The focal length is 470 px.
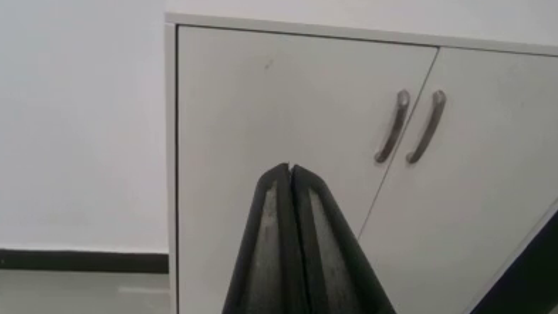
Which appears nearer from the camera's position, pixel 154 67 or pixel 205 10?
pixel 205 10

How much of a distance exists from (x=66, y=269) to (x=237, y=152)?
0.72m

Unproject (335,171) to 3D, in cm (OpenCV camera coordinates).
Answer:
(6.2, 1.6, 52.3)

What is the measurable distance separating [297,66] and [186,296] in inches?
15.12

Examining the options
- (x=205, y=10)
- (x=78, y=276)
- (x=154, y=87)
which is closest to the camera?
(x=205, y=10)

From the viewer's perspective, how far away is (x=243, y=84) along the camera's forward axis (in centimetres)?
43.2

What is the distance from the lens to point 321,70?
436 millimetres

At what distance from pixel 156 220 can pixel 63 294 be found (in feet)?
0.90

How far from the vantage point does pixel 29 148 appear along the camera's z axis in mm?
795

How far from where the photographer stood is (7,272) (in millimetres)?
970

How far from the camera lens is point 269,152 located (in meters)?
0.49

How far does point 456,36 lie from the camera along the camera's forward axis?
438mm

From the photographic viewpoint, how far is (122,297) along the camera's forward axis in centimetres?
97.4

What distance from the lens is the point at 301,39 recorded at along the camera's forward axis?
1.353 feet

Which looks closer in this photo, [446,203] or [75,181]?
[446,203]

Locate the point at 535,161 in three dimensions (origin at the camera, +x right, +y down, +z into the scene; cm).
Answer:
(29.6, 0.6, 55.4)

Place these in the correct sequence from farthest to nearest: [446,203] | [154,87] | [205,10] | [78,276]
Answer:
[78,276], [154,87], [446,203], [205,10]

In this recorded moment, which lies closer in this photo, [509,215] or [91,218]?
[509,215]

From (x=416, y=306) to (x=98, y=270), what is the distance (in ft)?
2.23

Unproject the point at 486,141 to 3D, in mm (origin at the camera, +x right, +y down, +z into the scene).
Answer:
(226, -16, 524)

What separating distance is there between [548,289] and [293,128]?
0.60 metres

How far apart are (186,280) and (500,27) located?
1.544 ft

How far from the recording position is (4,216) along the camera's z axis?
895 millimetres
